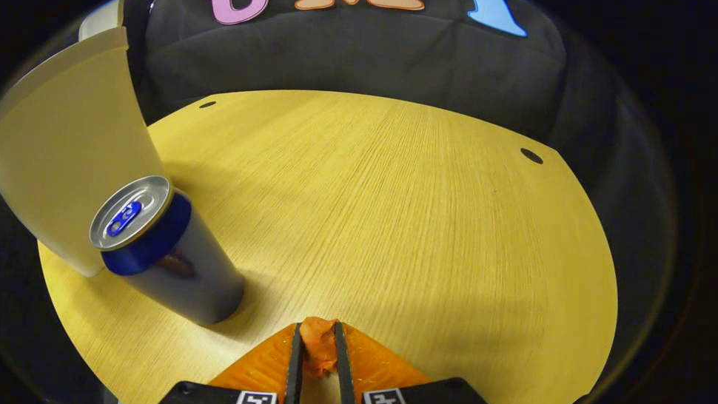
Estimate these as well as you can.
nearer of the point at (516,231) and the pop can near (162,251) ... the pop can near (162,251)
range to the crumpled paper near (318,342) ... 10.7 cm
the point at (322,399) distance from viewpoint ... 9.3 cm
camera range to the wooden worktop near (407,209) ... 23.5 cm
